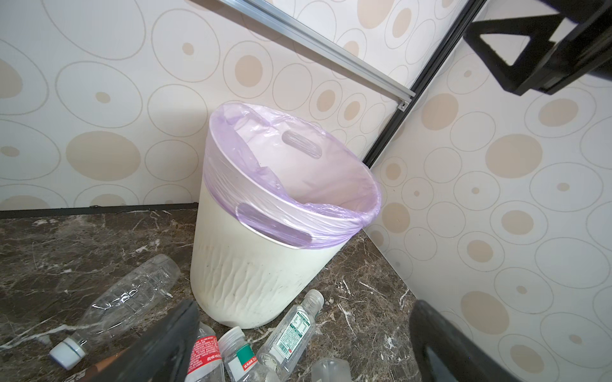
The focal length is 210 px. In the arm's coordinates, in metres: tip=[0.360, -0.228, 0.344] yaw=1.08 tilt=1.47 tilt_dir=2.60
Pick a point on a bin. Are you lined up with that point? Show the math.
Bin: pixel (258, 281)
Spot straight below the gripper: below the picture
Error right in the picture ≈ 0.015 m
Error up in the picture ≈ 0.129 m
Picture right, in the arm's axes = (cos(yaw), sin(yaw)) = (cos(1.08), sin(1.08)) = (0.471, 0.882)
Picture up, in the arm's axes = (-sin(yaw), cos(yaw)) = (-0.882, 0.471)
Move = error right × picture right + error up × picture up = 0.015 × (0.471, 0.882) + 0.129 × (-0.882, 0.471) = (-0.107, 0.074) m
Target = tip + move = (0.360, -0.228) + (-0.107, 0.074) = (0.253, -0.154) m
Length of the move = √((-0.107)² + 0.074²) = 0.130 m
Lined up (within 0.02 m)? 0.130 ≥ 0.02, so no
